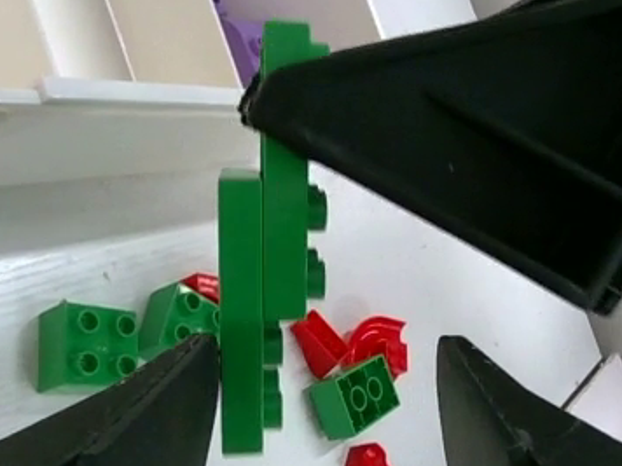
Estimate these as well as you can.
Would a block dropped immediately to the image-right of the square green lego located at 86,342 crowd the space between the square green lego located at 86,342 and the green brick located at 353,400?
yes
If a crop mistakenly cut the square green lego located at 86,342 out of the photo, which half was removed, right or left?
left
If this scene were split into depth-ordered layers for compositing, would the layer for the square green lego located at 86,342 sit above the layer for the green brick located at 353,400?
yes
